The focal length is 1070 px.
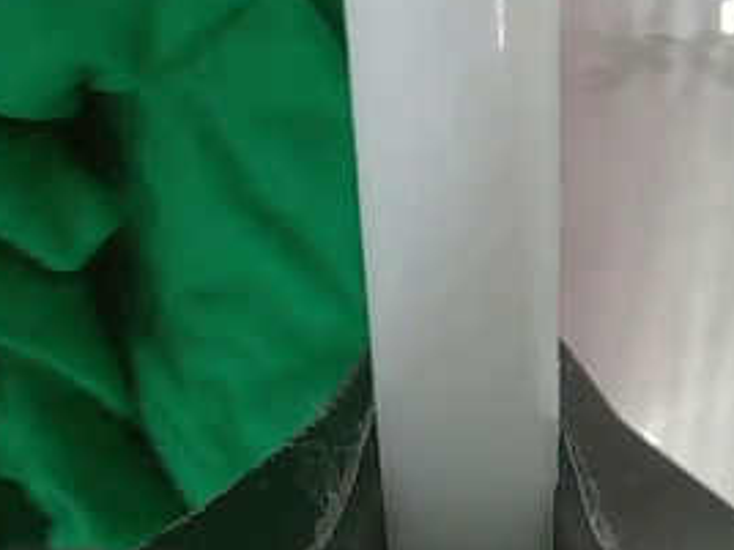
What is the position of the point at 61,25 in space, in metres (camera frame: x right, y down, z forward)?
(-0.039, -0.032, 0.142)

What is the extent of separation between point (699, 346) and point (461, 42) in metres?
0.132

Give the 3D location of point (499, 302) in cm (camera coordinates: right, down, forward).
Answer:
(1.1, 0.2, 8.9)

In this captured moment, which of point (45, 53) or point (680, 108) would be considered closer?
point (45, 53)

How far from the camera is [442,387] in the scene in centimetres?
9.4

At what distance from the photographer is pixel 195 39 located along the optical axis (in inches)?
5.80

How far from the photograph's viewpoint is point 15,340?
0.167 metres

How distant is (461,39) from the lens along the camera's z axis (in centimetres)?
8.0

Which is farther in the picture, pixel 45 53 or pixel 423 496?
pixel 45 53

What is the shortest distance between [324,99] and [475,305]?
2.64 inches

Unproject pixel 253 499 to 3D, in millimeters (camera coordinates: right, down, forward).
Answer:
(-9, 19, 92)

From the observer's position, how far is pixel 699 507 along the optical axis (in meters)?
0.085

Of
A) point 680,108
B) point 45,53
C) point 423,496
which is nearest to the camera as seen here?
point 423,496

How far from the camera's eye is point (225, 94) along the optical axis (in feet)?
0.498

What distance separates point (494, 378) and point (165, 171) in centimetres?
8.1

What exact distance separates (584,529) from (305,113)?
0.083 m

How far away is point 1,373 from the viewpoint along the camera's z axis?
7.13 inches

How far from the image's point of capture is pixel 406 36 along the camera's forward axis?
8.1 cm

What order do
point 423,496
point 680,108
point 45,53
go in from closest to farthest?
point 423,496 < point 45,53 < point 680,108

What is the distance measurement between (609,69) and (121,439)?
0.105 meters

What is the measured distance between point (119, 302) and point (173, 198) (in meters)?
0.025

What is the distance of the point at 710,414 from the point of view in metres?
0.202
